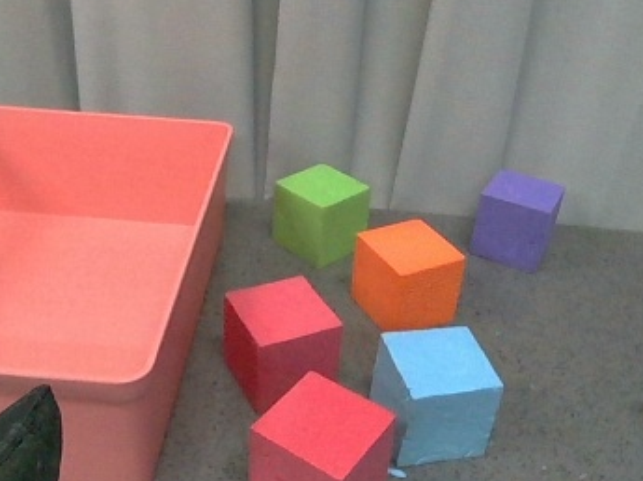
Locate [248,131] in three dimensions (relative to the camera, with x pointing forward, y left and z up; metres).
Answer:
(0.719, 0.070, 0.104)

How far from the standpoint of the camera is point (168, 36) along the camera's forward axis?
0.678 m

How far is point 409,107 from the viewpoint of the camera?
2.363 ft

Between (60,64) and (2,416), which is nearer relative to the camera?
(2,416)

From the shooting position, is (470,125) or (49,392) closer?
(49,392)

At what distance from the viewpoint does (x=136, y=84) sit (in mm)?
708

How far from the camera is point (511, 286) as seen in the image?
642mm

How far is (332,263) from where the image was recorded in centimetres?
65.3

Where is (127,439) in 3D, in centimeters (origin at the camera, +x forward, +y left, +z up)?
(38.6, 10.3, -10.5)

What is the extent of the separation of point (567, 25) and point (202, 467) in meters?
0.483

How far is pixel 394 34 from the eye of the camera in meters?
0.686

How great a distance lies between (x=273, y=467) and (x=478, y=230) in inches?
13.58

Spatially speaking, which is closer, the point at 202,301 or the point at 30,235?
the point at 202,301

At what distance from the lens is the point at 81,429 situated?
1.252ft

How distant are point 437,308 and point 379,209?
20.0 cm

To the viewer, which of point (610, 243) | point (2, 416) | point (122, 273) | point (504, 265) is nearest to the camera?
point (2, 416)

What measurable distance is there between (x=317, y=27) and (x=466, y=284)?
0.256m

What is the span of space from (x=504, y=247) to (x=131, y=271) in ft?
1.065

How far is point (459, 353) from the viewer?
46.2 centimetres

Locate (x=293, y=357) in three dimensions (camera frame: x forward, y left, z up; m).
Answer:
(0.473, 0.018, -0.075)

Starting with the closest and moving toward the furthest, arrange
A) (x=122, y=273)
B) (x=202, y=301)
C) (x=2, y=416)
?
1. (x=2, y=416)
2. (x=202, y=301)
3. (x=122, y=273)

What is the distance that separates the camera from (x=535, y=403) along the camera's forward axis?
1.702ft

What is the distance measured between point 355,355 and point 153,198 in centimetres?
25.2
